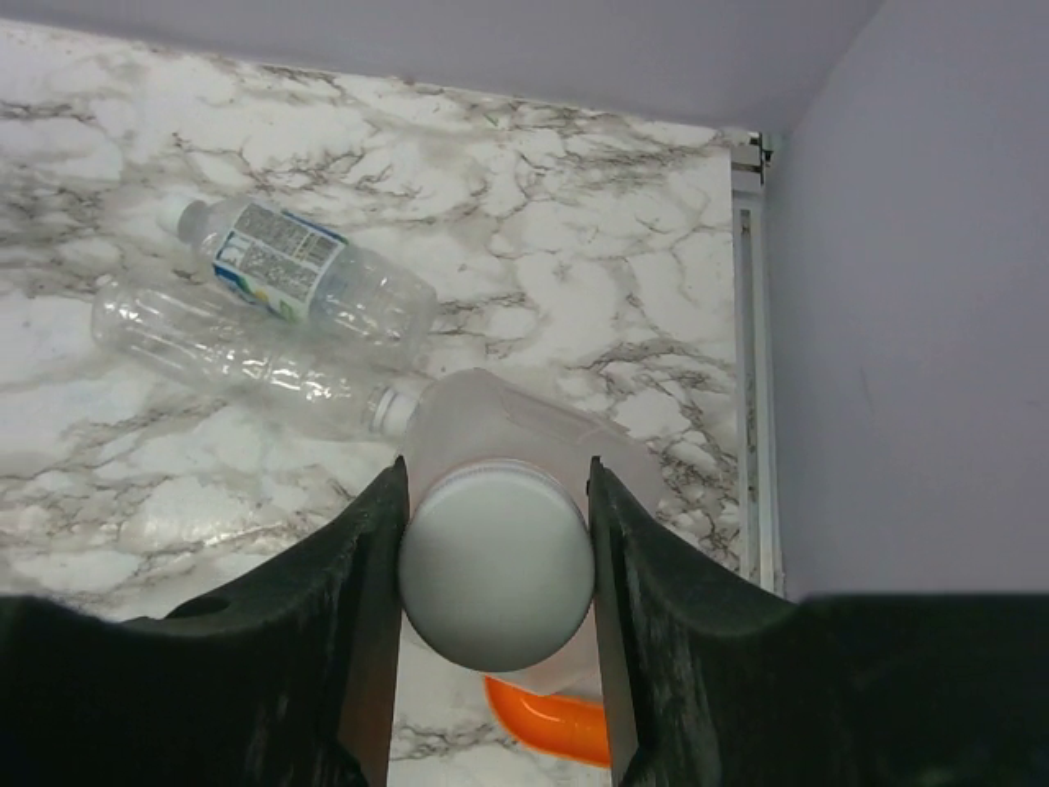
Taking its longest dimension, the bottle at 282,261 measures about 20 cm.
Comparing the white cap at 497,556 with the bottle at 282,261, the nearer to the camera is the white cap.
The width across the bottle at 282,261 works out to 6 cm.
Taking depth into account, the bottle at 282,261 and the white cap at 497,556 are 35 cm apart.
